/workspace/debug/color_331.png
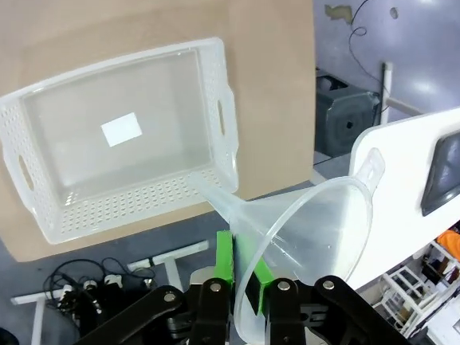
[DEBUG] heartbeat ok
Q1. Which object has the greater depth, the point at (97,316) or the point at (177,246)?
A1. the point at (177,246)

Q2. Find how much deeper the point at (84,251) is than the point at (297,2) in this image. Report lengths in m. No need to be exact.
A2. about 1.1 m

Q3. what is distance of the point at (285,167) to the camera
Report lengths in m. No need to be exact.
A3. about 0.5 m

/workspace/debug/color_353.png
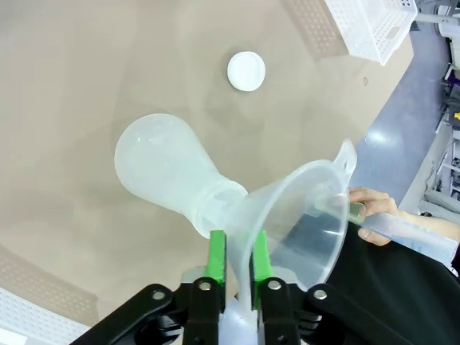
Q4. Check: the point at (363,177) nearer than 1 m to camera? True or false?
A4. false

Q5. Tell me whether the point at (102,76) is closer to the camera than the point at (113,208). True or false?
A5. true

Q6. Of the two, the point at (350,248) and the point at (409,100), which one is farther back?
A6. the point at (409,100)

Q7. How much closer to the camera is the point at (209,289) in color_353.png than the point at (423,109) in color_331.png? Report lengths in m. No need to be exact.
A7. 1.9 m

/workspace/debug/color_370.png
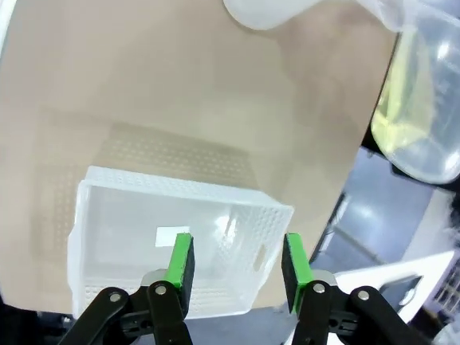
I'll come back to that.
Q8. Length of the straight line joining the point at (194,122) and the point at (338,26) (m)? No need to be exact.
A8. about 0.3 m

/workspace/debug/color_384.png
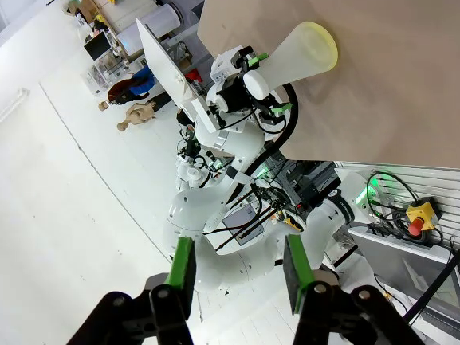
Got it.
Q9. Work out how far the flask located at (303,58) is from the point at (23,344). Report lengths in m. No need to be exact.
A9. about 6.9 m

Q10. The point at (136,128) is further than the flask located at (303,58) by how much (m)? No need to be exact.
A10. about 4.4 m

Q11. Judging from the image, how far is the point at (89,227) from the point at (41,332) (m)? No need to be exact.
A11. about 2.6 m

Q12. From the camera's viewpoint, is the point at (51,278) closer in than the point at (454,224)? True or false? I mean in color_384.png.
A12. false

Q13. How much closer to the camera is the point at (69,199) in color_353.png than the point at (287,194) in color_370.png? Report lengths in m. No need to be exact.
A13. 0.2 m

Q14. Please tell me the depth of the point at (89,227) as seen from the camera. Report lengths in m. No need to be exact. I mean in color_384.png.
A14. about 4.7 m

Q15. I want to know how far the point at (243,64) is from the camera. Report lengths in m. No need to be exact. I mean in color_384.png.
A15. about 0.5 m

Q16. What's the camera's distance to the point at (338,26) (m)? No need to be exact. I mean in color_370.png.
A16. about 0.4 m

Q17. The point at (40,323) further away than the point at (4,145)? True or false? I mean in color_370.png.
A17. true

